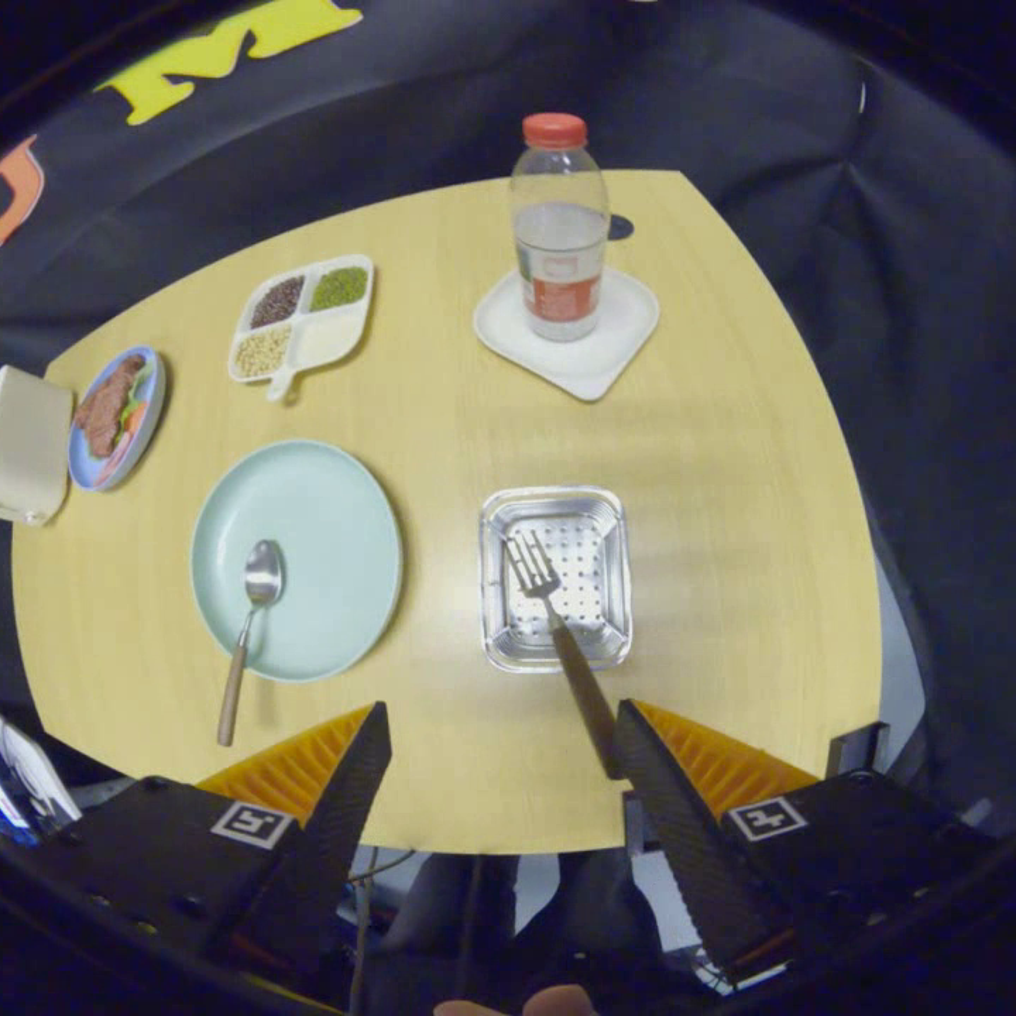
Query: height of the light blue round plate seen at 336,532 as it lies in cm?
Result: Approximately 1.7cm.
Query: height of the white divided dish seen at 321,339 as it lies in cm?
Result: Approximately 2.0cm.
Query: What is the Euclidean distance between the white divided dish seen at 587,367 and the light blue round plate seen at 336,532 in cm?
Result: Approximately 24.7cm.
